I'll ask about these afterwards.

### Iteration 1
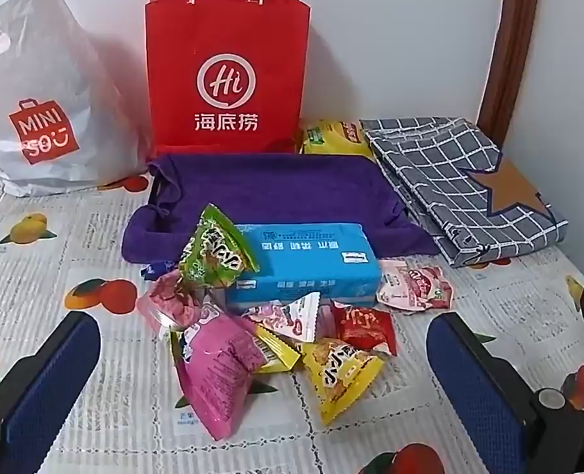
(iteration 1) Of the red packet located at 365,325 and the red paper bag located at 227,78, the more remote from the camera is the red paper bag.
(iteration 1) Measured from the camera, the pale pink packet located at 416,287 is 427 millimetres away.

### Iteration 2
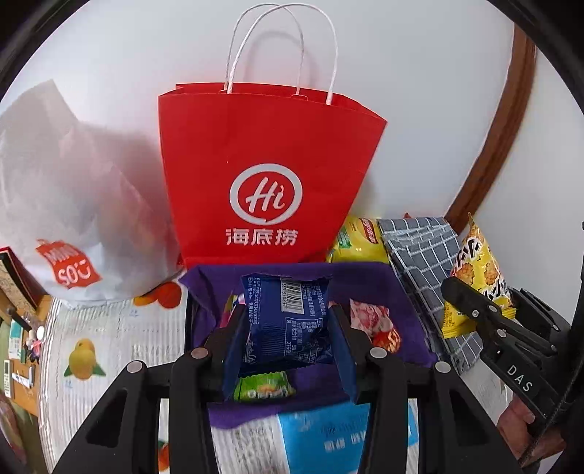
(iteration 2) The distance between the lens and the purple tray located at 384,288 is 362 millimetres.
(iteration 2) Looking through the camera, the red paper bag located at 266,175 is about 232 millimetres away.
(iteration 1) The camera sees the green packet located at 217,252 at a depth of 341 millimetres.
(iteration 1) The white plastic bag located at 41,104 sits 433 millimetres from the camera.
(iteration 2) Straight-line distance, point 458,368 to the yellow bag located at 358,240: 295 millimetres.
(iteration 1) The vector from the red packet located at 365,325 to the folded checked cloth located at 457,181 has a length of 373 millimetres.
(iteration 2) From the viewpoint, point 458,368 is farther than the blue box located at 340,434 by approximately 80 millimetres.
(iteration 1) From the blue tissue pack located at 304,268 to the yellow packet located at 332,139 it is 348 millimetres.
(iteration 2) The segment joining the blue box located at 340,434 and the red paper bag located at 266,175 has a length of 283 millimetres.
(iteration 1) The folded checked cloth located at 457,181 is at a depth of 624 millimetres.
